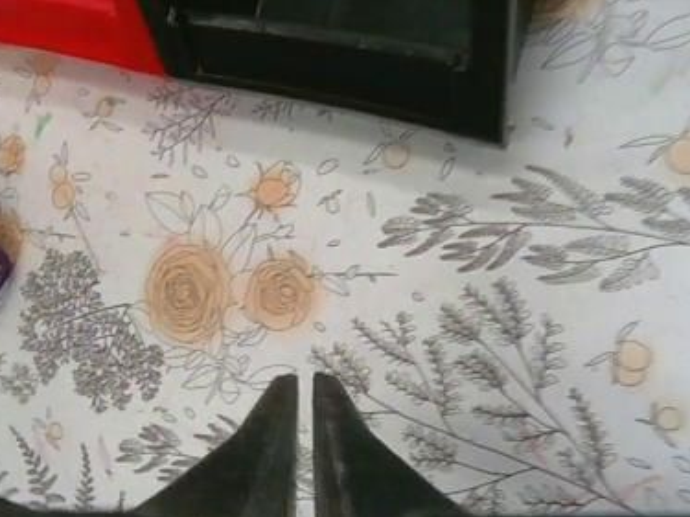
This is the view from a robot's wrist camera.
Ranking the point at <481, 199> and the point at <162, 194> by depth, the farther comes out as the point at <162, 194>.
Straight-line distance, the point at <162, 236> to the point at <481, 199>: 0.13 m.
In the real scene, the point at <326, 41> and the point at <162, 194> are separated by 0.11 m, point to point.
distance from the point at <81, 124> to the point at <339, 479> is roughly 0.26 m
The distance between the lens and the point at <162, 236> is 0.29 m.
With the point at <339, 479> set to zero depth, the point at <521, 37> sits at 0.13 m.
Along the camera's viewing axis, the point at <326, 41> is 0.21 m out.
